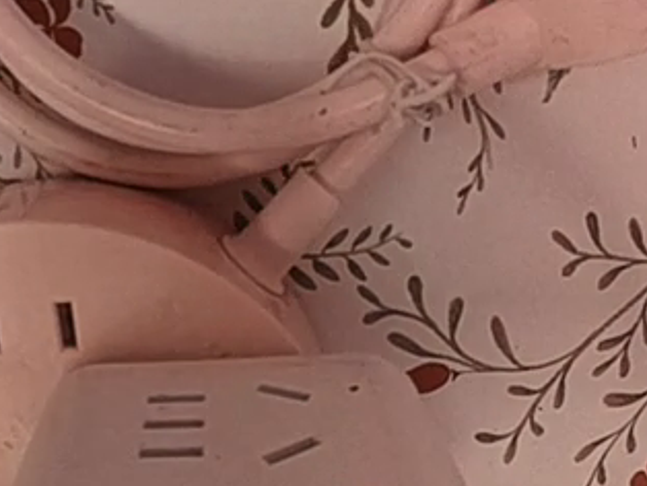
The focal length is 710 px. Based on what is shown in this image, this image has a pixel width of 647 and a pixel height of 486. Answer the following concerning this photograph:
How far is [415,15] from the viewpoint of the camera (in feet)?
0.38

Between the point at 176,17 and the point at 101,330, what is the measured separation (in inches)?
2.20

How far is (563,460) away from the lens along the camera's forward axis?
159mm

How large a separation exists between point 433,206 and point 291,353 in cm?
4.5

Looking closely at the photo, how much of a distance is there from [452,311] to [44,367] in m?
0.08

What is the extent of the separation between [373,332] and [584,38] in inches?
2.74

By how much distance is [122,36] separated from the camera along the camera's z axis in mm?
117

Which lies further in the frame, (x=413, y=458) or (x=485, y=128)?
(x=485, y=128)

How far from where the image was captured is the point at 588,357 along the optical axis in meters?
0.15

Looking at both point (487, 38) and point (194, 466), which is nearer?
point (194, 466)

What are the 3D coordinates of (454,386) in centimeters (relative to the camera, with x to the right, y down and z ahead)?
(2.8, 3.0, 14.7)

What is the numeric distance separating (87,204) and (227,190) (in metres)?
0.03

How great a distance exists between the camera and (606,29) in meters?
0.10

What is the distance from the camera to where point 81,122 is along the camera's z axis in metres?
0.11

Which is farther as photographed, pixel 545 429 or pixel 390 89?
pixel 545 429

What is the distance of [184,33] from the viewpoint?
118 millimetres

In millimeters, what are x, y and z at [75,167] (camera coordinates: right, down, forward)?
(-44, -14, 118)

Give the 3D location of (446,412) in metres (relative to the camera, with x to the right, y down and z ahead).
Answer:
(0.027, 0.037, 0.149)

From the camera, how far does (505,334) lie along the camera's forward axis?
14.6cm

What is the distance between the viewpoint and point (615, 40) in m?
0.10

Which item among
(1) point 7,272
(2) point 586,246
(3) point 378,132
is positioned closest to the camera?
(1) point 7,272

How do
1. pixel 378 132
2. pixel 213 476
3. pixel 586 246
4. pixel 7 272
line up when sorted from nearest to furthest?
pixel 213 476 → pixel 7 272 → pixel 378 132 → pixel 586 246
